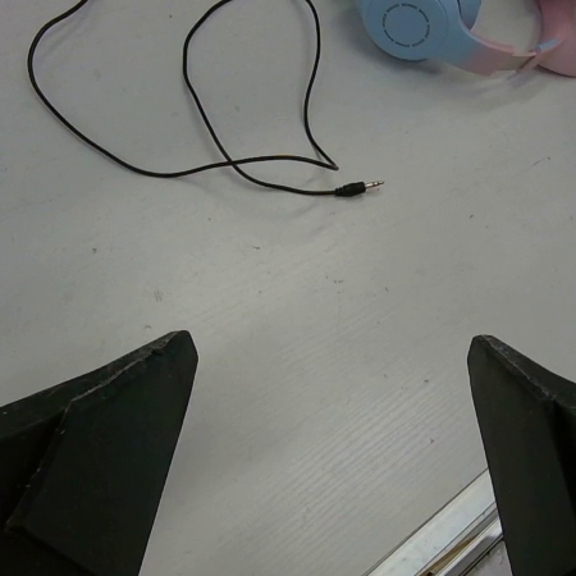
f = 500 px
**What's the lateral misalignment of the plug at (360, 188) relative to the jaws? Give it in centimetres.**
1.3 cm to the right

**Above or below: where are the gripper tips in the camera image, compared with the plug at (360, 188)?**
below

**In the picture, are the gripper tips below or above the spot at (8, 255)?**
below

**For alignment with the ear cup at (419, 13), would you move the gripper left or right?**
right

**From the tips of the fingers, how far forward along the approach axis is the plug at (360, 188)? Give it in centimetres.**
19.0 cm

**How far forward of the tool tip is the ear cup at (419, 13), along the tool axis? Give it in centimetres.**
27.1 cm

